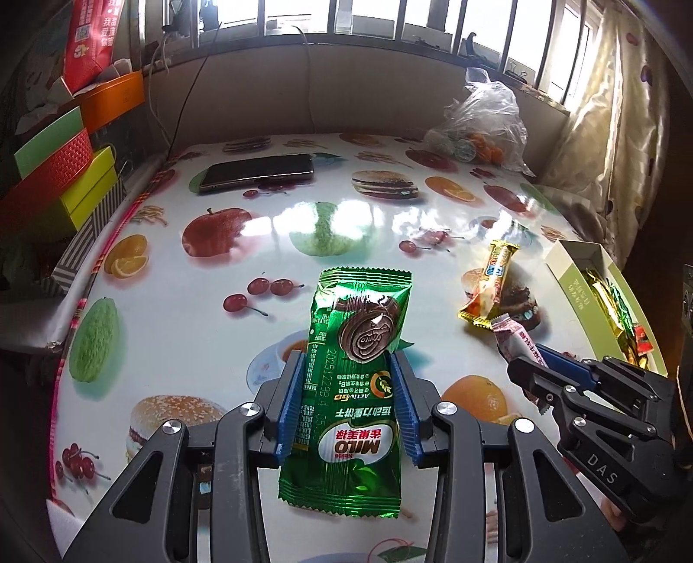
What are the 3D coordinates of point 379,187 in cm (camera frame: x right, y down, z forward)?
(4.7, -14.0, 33.9)

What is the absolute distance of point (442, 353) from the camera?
195 mm

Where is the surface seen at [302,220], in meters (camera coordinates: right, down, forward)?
(-0.046, -0.077, 0.281)

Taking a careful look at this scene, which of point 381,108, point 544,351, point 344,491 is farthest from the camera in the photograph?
point 381,108

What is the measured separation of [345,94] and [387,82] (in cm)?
9.5

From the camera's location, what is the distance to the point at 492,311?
0.20 metres

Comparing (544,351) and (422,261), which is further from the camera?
(422,261)

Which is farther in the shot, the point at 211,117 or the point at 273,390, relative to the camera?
the point at 211,117

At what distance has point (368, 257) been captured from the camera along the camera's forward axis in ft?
0.83

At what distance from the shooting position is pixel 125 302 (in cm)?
19.5

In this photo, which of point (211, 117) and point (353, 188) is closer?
point (353, 188)

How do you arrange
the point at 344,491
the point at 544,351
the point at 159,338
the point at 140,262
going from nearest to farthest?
1. the point at 344,491
2. the point at 544,351
3. the point at 159,338
4. the point at 140,262

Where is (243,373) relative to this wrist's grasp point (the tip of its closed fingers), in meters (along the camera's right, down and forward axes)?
(-0.072, 0.024, 0.043)

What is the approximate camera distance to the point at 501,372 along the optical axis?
0.608 ft

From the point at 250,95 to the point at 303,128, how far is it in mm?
139

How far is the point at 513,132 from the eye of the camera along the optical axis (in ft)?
1.21

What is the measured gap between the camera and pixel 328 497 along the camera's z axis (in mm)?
85

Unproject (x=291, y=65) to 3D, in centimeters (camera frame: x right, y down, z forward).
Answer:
(-10.4, -44.4, 37.6)

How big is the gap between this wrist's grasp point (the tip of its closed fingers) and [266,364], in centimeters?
7.6

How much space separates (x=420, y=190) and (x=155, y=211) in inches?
14.58

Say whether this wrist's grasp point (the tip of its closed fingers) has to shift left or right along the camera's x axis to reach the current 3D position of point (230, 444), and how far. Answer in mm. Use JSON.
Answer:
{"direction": "left", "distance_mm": 32}

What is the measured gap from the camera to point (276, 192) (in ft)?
1.03

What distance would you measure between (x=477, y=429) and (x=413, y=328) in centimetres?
14.3

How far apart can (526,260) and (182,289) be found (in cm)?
38.3

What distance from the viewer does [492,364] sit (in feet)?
0.62

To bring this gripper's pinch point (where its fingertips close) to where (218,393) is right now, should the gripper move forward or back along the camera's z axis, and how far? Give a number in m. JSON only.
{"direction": "forward", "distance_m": 0.031}

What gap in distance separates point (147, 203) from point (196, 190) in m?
0.08
